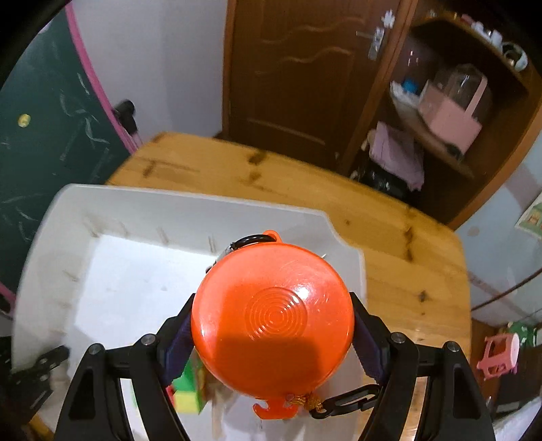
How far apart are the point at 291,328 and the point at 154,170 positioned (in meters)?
0.313

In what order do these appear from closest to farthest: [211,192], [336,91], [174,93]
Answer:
[211,192]
[174,93]
[336,91]

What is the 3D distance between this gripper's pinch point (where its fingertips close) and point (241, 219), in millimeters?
70

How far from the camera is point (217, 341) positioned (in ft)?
0.255

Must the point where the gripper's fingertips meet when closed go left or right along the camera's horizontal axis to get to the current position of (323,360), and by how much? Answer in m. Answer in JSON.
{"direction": "right", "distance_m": 0.020}

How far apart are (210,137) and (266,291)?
142.3 cm

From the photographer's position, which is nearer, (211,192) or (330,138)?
(211,192)

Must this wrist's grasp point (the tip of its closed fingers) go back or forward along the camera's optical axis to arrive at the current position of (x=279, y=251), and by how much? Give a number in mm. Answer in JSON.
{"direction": "back", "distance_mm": 35}

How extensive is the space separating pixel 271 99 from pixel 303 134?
0.957ft

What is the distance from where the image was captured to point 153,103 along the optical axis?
64.8cm

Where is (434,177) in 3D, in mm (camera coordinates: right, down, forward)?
(665, -256, 653)

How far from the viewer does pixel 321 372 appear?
75 mm

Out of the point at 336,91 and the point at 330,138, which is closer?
the point at 336,91

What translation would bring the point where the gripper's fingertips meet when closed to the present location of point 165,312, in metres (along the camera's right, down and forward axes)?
(-0.110, 0.037, 0.051)

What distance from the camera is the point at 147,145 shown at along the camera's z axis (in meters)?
0.308

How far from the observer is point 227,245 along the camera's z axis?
201mm

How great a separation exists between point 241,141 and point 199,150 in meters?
1.206

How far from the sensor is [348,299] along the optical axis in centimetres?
8.8

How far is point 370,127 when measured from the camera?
3.082 ft

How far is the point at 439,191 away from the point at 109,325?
963 millimetres

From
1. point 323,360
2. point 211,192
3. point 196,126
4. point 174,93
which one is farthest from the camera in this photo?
point 196,126

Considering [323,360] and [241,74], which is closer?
[323,360]

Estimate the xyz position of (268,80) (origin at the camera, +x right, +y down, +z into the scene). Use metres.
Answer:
(-0.031, -0.900, 0.940)

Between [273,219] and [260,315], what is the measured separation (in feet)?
0.307

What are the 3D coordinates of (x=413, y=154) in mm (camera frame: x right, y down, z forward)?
(643, -392, 753)

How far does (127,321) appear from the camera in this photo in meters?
0.166

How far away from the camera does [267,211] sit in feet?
0.515
